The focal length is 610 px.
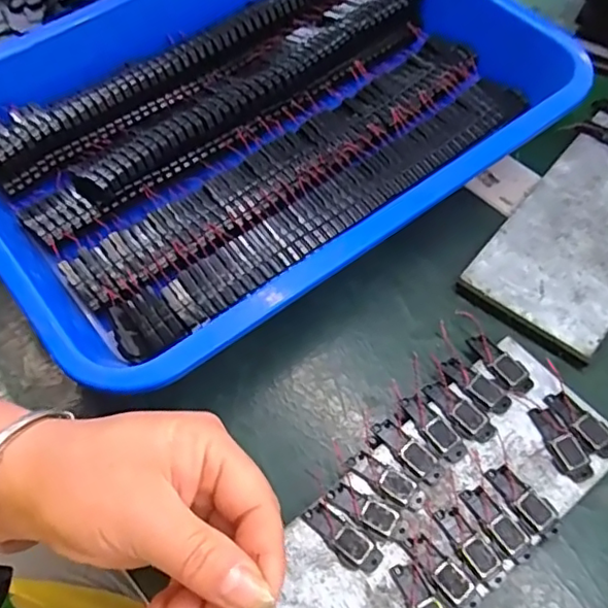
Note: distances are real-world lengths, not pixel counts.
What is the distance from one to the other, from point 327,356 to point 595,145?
0.230m

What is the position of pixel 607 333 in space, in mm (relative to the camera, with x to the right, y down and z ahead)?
(166, 17, 339)

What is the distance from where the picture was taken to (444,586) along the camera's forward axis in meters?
0.262

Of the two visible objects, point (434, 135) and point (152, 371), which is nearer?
point (152, 371)

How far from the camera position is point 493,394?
1.024 feet

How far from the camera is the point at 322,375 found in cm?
32.4

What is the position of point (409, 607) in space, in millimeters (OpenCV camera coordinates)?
(46, 133, 260)

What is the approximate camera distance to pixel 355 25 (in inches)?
16.55

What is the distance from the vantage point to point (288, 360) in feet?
1.086

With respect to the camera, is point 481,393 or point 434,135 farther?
point 434,135

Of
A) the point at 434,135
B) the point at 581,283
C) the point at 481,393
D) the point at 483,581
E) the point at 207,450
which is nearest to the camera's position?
the point at 207,450

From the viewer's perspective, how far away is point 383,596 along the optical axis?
10.33 inches

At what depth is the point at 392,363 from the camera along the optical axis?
1.077ft

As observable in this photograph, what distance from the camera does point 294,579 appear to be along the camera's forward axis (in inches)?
10.41

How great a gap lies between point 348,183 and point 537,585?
0.237 meters

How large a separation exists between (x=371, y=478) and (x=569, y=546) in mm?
96

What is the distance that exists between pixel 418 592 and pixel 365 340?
130 mm

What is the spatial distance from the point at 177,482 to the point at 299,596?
0.087 metres

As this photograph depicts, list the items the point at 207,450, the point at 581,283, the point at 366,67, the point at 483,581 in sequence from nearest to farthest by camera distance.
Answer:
the point at 207,450
the point at 483,581
the point at 581,283
the point at 366,67

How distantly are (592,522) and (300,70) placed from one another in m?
0.310

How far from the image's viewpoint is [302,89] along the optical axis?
1.335 ft

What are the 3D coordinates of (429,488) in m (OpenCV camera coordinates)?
(0.059, 0.088, 0.287)
